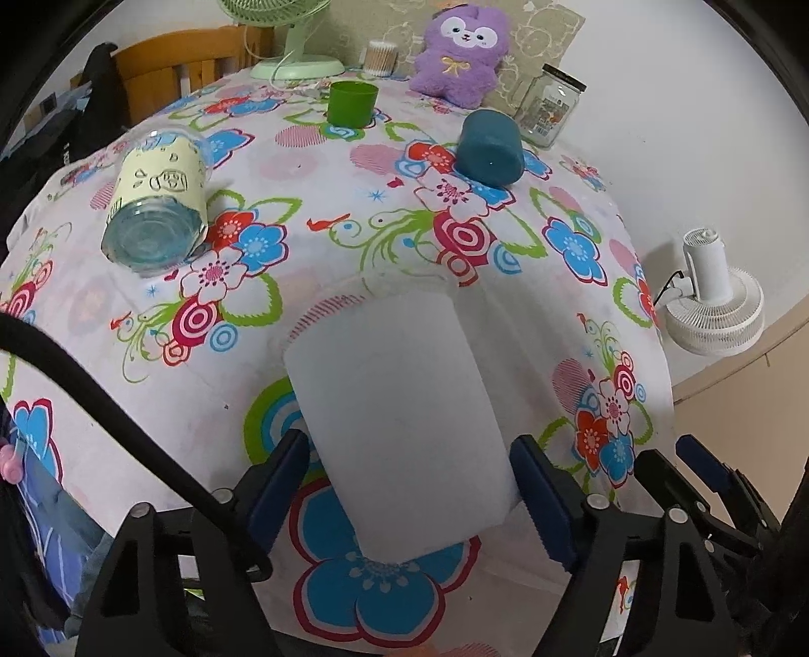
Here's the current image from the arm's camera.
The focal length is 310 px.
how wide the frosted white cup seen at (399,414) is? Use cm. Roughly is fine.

6 centimeters

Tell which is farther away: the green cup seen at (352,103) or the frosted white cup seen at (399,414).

the green cup

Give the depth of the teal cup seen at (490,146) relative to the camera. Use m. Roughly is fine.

0.22 meters

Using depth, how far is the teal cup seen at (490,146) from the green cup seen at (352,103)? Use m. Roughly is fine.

0.15 meters

